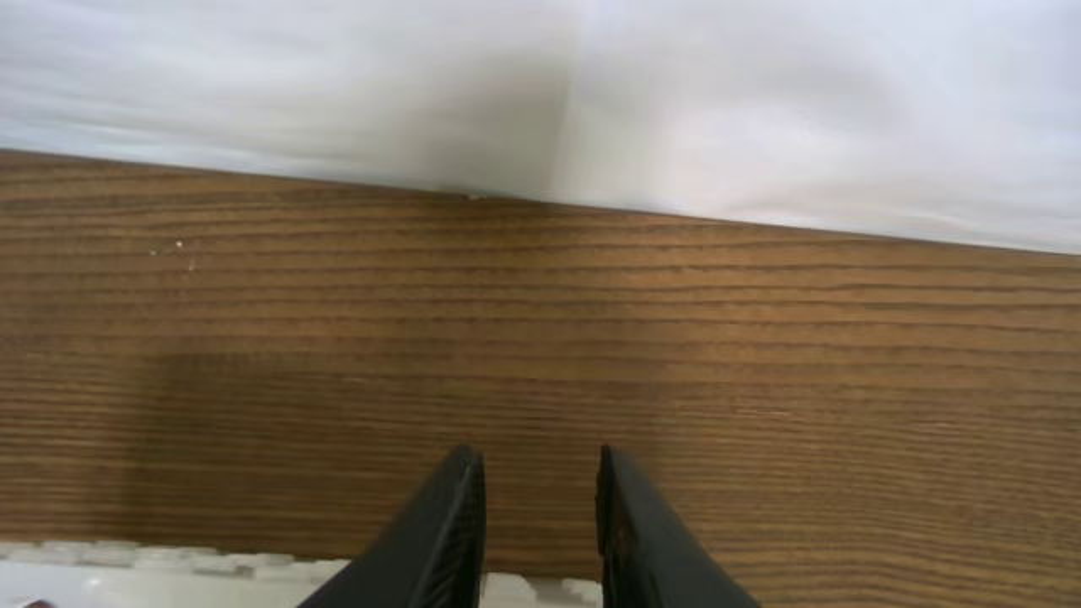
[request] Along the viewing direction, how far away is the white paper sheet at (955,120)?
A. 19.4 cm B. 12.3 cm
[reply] A
